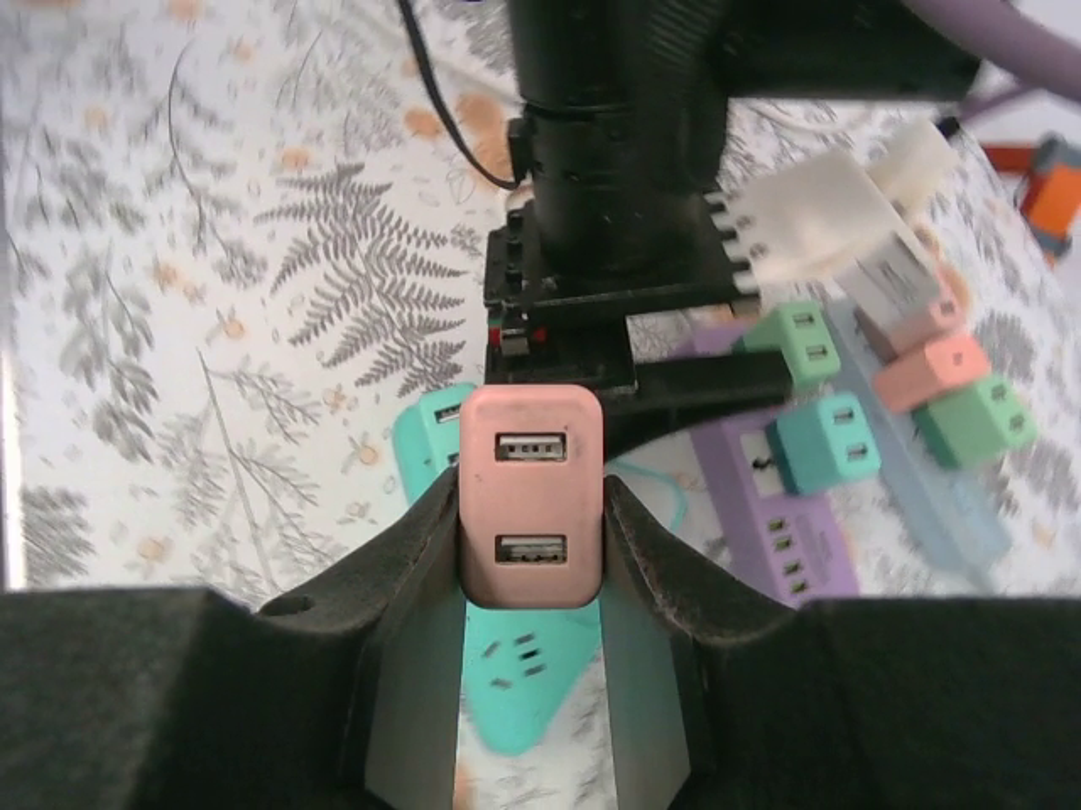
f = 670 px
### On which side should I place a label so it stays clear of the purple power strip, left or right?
left

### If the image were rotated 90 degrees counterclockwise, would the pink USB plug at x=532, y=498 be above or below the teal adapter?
below

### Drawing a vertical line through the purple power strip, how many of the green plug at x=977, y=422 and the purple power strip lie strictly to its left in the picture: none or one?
none

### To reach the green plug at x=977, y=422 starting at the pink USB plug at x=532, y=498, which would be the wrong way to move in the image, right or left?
left

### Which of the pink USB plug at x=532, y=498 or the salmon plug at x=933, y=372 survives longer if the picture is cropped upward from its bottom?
the salmon plug

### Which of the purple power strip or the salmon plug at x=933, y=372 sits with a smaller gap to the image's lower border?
the purple power strip

